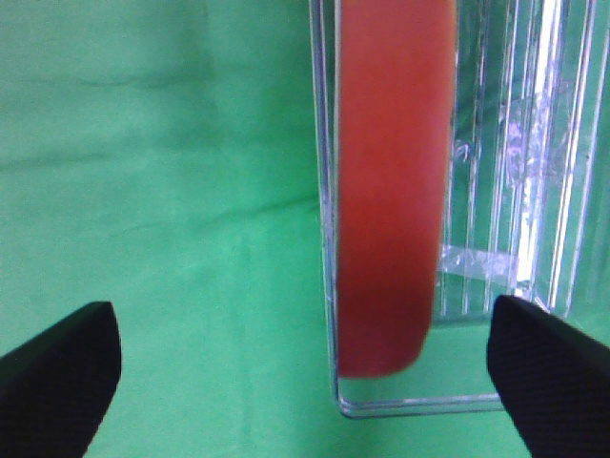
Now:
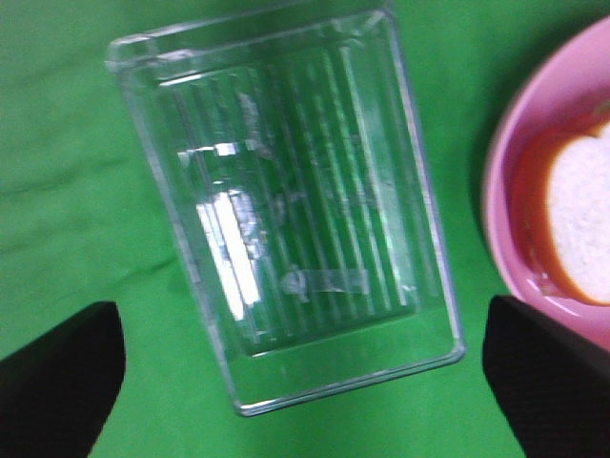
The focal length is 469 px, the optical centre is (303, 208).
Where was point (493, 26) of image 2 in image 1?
out of view
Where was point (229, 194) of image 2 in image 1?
hidden
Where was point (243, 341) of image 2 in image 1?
hidden
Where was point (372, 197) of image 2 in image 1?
[558, 170]
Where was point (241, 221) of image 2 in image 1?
hidden
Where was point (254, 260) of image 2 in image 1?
hidden
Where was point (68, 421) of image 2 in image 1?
on the gripper
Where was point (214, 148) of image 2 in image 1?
hidden
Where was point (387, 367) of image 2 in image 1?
hidden
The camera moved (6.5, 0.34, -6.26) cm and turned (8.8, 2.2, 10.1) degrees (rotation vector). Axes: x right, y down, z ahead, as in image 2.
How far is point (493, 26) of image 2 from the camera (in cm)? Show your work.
In image 1: out of view, so can't triangulate
Estimated depth ≈ 27.2 cm
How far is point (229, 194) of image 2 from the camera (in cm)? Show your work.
In image 1: hidden, so can't triangulate
Estimated depth ≈ 27.9 cm
